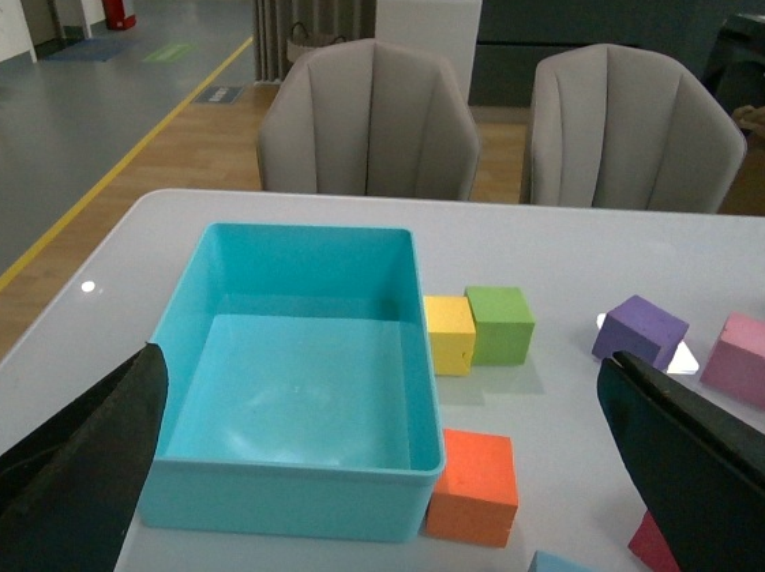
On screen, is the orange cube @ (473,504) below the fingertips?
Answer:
yes
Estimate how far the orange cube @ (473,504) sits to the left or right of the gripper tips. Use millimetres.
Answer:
right 97 mm
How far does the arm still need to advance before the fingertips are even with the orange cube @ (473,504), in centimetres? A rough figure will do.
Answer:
~17 cm
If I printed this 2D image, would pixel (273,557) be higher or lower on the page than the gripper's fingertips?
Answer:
lower
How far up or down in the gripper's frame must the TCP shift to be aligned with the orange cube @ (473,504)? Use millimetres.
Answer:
down 286 mm
